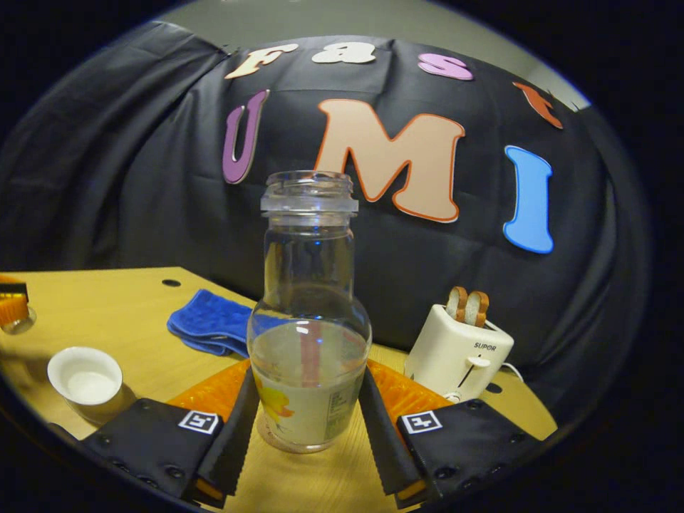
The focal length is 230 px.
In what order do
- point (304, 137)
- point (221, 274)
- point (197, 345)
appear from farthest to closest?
1. point (221, 274)
2. point (304, 137)
3. point (197, 345)

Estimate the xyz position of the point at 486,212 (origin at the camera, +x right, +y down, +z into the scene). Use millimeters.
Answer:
(336, -114, 432)

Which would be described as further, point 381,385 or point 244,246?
point 244,246

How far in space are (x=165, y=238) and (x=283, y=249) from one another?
30.84 inches

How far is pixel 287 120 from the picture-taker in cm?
50.8

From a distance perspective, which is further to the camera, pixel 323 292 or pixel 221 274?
pixel 221 274

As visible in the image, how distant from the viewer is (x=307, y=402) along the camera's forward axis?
0.086 m

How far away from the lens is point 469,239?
0.446 meters

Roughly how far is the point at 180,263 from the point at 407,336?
0.753 metres

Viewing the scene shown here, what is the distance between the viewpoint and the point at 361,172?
0.482m

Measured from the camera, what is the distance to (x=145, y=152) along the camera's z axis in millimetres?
487

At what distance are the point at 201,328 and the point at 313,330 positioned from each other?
0.326m

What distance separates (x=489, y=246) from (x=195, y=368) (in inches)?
24.16

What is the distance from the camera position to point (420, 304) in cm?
48.1

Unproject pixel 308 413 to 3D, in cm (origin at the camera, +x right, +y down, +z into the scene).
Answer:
(-1.4, 9.1, 8.8)

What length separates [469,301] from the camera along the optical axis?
0.368 metres

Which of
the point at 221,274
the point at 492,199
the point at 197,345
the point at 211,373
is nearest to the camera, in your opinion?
the point at 211,373

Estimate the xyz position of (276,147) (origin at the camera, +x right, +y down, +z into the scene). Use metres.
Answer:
(-0.163, -0.331, 0.518)

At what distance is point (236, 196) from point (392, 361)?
2.034ft

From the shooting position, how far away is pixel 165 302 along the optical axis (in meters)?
0.386

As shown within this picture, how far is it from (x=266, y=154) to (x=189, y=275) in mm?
494

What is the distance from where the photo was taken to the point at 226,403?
0.245ft

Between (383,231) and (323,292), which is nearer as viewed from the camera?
(323,292)
